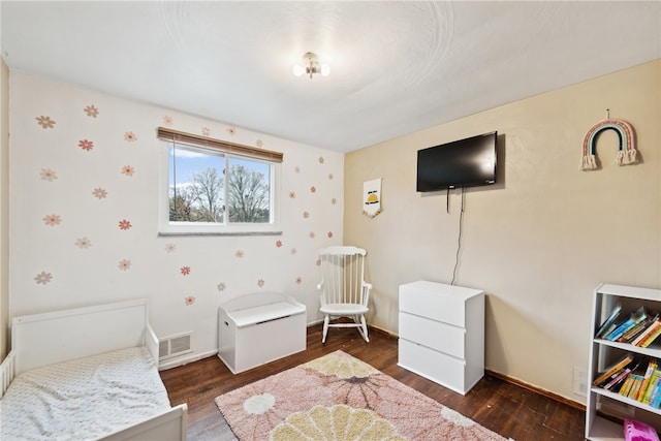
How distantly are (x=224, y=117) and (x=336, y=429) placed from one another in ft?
8.53

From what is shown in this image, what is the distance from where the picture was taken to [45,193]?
186cm

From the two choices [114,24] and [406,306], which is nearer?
[114,24]

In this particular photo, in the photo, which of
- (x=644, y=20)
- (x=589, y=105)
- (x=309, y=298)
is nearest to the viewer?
(x=644, y=20)

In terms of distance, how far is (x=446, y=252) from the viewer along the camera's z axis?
8.51 ft

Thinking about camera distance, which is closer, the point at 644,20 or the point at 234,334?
the point at 644,20

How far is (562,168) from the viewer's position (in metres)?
1.94

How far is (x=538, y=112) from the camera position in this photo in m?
2.05

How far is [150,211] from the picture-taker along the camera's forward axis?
226 cm

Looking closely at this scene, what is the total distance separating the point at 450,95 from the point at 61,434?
9.85ft

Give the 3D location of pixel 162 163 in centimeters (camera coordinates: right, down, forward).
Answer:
(-146, -50, 235)

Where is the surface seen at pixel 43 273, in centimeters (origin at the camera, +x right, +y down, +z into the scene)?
(-198, 36, 186)

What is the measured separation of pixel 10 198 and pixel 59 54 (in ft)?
3.22

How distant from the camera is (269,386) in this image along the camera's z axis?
81.4 inches

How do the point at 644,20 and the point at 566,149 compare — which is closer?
the point at 644,20

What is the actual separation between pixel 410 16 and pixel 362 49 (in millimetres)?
317

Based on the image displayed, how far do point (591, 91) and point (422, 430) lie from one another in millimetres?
2468

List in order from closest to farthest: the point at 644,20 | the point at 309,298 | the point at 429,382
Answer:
the point at 644,20
the point at 429,382
the point at 309,298

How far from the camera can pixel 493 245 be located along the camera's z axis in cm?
228

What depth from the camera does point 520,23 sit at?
133 cm

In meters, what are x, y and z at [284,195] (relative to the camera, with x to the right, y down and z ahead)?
(-0.53, -0.29, 3.12)

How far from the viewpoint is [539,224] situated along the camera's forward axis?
6.69 ft

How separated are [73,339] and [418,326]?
2592mm
